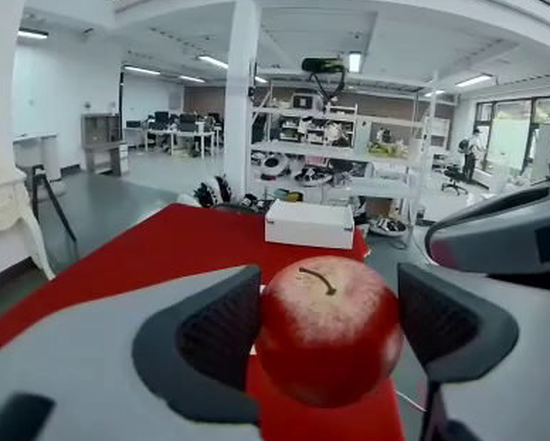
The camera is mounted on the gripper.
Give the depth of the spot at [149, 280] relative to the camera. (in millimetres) approx. 490 mm
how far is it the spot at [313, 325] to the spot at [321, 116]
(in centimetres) approx. 216.0 cm
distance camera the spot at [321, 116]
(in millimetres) approx. 1919 mm
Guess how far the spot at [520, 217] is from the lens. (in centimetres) approx. 6.6 cm
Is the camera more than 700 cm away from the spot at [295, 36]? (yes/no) no
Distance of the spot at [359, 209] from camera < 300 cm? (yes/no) yes
